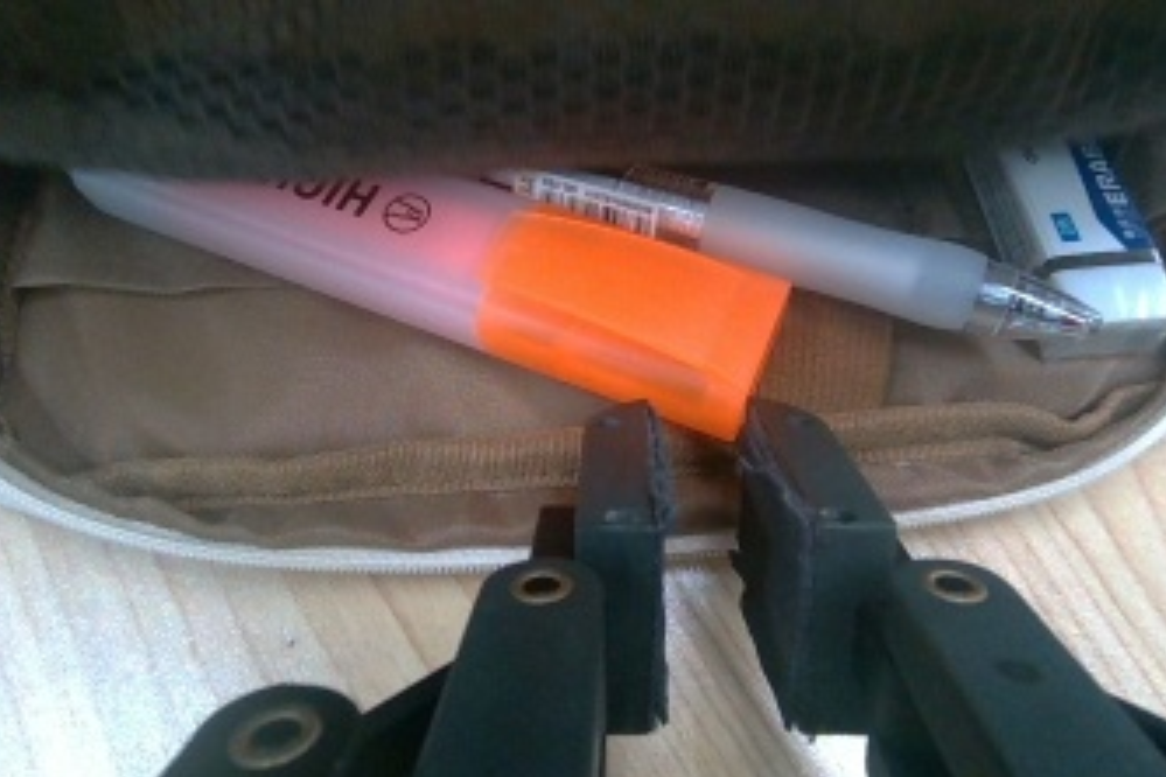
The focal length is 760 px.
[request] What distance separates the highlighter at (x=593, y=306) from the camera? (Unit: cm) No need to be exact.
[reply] 10 centimetres
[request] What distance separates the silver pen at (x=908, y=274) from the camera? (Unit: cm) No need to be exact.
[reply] 10 centimetres
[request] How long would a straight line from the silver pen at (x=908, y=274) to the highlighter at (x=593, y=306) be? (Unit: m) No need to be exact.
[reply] 0.04 metres
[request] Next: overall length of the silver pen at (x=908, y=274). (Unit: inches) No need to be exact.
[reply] 3 inches
